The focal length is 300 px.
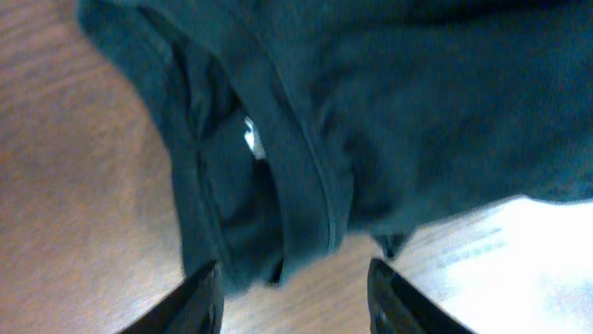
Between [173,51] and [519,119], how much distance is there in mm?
162

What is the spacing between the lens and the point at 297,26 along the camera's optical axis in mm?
132

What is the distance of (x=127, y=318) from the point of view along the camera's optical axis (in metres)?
0.152

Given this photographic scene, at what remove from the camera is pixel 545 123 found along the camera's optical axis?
0.462ft

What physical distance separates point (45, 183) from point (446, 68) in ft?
0.634

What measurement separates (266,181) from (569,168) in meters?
0.144

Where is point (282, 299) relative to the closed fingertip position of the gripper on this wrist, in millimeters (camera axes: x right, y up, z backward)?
(-7, -35, -62)

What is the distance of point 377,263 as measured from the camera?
86mm

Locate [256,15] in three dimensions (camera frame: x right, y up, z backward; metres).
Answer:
(-0.018, 0.066, -0.129)

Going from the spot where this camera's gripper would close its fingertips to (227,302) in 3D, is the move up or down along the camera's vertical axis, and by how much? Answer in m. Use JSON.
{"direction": "down", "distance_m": 0.036}

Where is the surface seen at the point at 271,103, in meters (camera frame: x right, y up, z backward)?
(-0.011, 0.028, -0.132)

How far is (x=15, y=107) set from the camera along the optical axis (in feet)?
0.431

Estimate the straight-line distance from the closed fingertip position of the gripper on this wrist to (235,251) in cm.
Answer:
5.2

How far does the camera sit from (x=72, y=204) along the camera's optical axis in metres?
0.141

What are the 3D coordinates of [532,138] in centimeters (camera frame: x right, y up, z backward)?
(11.1, 1.4, -14.1)

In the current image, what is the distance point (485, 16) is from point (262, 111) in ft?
0.371

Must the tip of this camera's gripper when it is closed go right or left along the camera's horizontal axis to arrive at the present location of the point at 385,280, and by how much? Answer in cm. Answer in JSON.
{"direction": "right", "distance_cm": 2.3}

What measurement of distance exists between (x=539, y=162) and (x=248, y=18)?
0.150 m

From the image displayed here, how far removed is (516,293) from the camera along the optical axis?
17.0 centimetres

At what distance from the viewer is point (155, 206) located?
0.472 ft

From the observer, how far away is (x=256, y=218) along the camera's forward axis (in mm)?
139

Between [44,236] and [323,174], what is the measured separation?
13.6 cm
